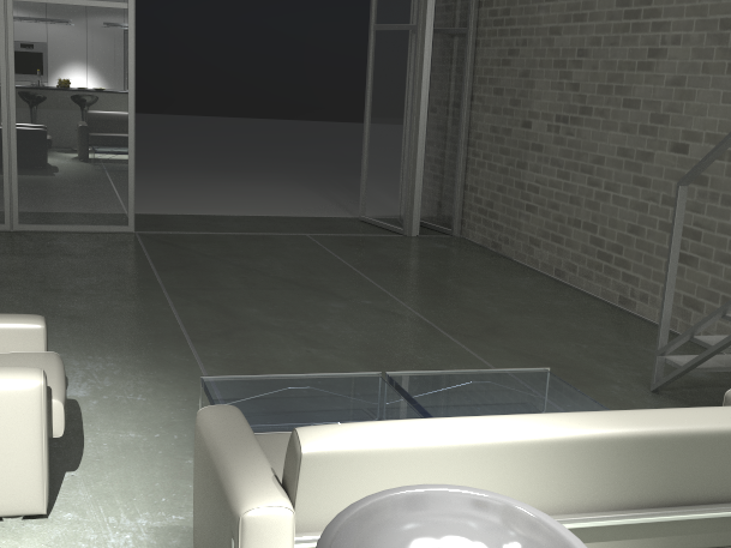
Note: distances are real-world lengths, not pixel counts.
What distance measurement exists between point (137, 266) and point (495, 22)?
13.6 ft

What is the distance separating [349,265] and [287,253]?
696 mm

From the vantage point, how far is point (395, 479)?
107 inches

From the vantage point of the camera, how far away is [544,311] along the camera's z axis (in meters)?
7.57

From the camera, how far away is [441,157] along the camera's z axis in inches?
435

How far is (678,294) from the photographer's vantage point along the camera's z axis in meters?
7.09

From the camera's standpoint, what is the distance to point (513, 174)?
9665 mm

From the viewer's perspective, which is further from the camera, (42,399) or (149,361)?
(149,361)

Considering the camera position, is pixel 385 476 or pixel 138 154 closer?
pixel 385 476

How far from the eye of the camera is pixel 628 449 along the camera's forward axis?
9.44 feet

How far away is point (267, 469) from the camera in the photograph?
2.82 meters

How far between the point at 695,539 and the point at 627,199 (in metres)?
4.88

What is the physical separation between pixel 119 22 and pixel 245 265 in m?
2.63

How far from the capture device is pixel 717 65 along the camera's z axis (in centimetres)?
673

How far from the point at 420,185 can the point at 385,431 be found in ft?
26.5

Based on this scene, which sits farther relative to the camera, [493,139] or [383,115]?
[383,115]

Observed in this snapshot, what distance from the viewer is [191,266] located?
27.8 feet

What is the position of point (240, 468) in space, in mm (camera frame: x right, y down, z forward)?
(-334, 520, 2818)

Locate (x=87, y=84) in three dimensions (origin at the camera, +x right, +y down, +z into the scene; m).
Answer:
(-2.47, -1.67, 9.59)

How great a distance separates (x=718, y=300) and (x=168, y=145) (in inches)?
586

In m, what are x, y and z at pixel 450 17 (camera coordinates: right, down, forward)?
(0.85, -2.55, 10.80)

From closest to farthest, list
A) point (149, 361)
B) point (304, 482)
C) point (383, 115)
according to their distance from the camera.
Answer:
1. point (304, 482)
2. point (149, 361)
3. point (383, 115)

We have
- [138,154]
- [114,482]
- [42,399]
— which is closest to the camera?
[42,399]
